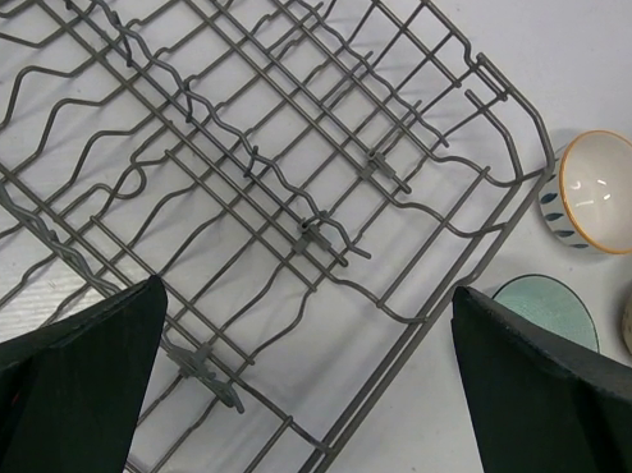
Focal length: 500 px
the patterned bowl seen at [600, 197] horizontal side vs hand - Right
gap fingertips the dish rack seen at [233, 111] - 27.7 cm
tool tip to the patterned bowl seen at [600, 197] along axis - 26.1 cm
